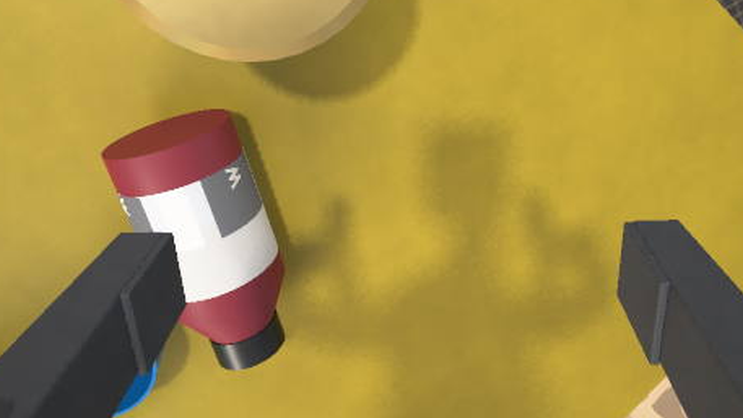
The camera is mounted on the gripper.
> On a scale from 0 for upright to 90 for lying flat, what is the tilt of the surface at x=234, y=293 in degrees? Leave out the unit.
72
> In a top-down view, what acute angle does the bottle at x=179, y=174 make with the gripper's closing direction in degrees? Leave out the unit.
78
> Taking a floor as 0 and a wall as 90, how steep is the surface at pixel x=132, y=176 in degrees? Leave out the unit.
28
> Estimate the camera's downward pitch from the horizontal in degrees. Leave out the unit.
66
